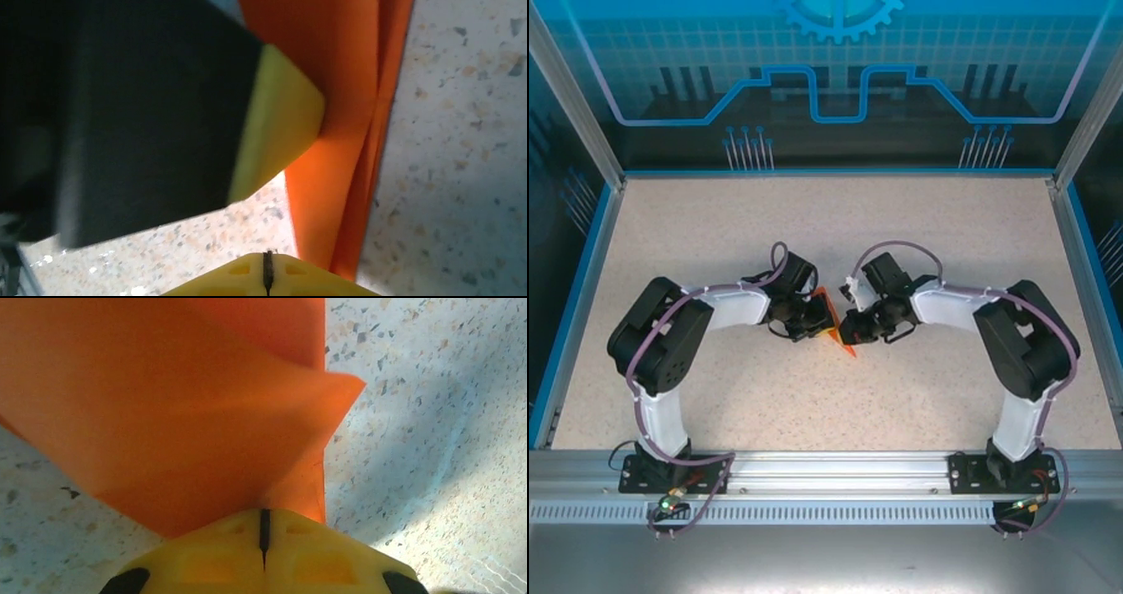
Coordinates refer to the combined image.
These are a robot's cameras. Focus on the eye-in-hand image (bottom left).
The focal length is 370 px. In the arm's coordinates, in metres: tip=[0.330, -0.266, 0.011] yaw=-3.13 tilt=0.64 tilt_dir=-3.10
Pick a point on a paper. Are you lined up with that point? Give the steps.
Paper: at (146, 336)
Where the gripper would land if it went straight down: (260, 524)
Error right in the picture ≈ -0.022 m
Error up in the picture ≈ 0.054 m
Picture right, in the arm's axes = (cos(yaw), sin(yaw)) = (cos(-3.13), sin(-3.13)) = (-1.000, -0.012)
Picture up, in the arm's axes = (-sin(yaw), cos(yaw)) = (0.012, -1.000)
Move = error right × picture right + error up × picture up = -0.022 × (-1.000, -0.012) + 0.054 × (0.012, -1.000) = (0.023, -0.054) m
Goal = tip + move = (0.330, -0.266) + (0.023, -0.054) = (0.353, -0.320) m
Distance to move = √(0.023² + (-0.054)²) = 0.059 m
Lined up (within 0.02 m)? 0.059 ≥ 0.02, so no
